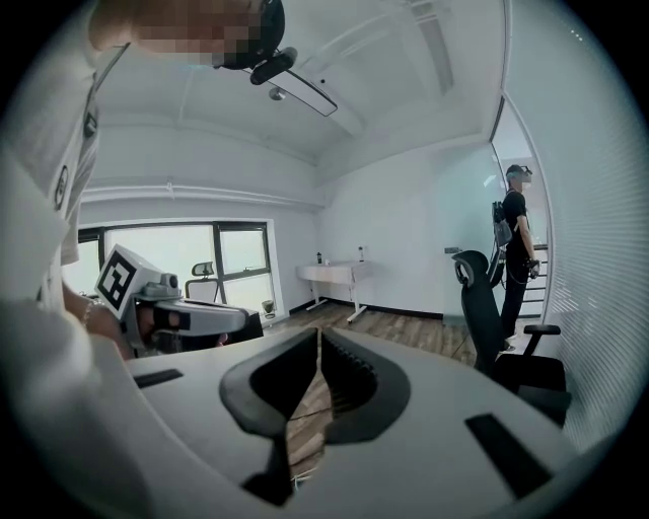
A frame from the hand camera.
closer to camera: point (282, 243) or point (198, 248)?
point (198, 248)
Need depth of point (297, 270) from the camera.
286 cm
camera to point (230, 260) distance pls
230 cm
Distance of point (291, 232) relative to point (208, 248)?
146 cm
How much distance separates the camera from point (437, 187)?
165 cm
How much further away from here is point (291, 232) than point (208, 248)?
79 cm
